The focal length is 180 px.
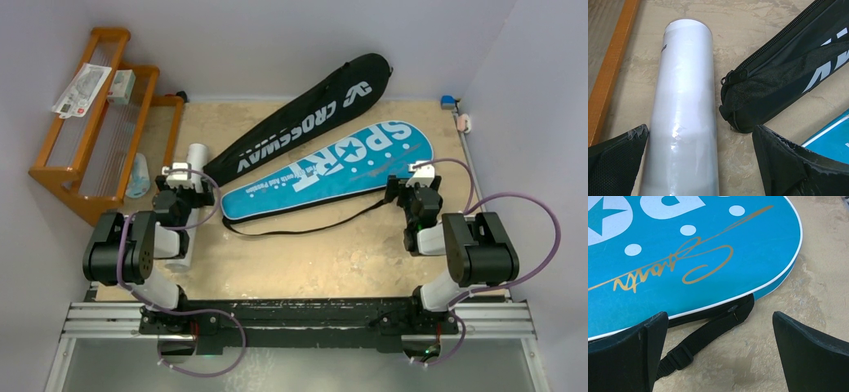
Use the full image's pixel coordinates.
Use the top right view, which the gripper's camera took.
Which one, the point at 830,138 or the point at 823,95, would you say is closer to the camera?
the point at 830,138

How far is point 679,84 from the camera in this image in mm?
148

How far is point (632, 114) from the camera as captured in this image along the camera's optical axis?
0.209m

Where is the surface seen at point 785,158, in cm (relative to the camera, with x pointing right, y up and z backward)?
(3.5, -3.2, -9.2)

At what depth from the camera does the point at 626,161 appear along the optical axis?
10.4 cm

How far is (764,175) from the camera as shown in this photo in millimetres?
126

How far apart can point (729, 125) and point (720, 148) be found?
0.030m

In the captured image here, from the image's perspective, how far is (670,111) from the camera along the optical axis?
0.449 ft

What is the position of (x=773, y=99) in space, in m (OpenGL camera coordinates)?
(0.052, -0.001, -0.167)

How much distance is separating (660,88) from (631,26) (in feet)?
0.569

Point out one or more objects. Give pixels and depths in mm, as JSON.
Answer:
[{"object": "black CROSSWAY cover", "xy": [790, 69], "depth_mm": 156}, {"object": "orange wooden rack", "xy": [607, 81], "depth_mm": 206}]

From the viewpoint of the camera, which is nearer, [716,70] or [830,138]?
[830,138]

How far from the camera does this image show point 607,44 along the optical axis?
0.258 metres

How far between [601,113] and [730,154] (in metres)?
0.149

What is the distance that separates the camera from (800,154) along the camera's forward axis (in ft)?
0.292

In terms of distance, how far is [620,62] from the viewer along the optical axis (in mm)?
231

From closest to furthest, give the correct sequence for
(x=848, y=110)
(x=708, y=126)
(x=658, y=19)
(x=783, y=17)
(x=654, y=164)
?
(x=654, y=164), (x=708, y=126), (x=848, y=110), (x=658, y=19), (x=783, y=17)

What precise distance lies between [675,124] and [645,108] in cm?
10.2
